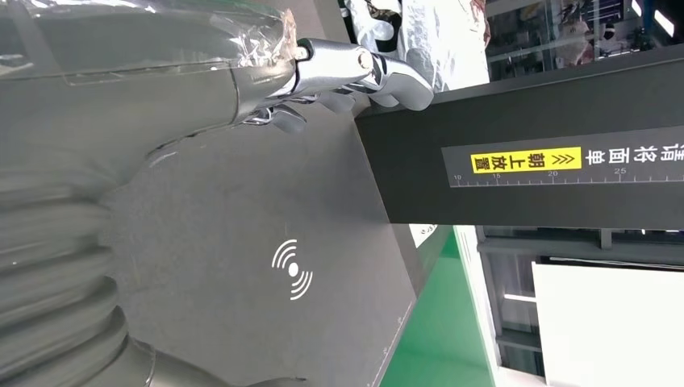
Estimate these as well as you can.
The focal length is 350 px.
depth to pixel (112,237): 175 mm
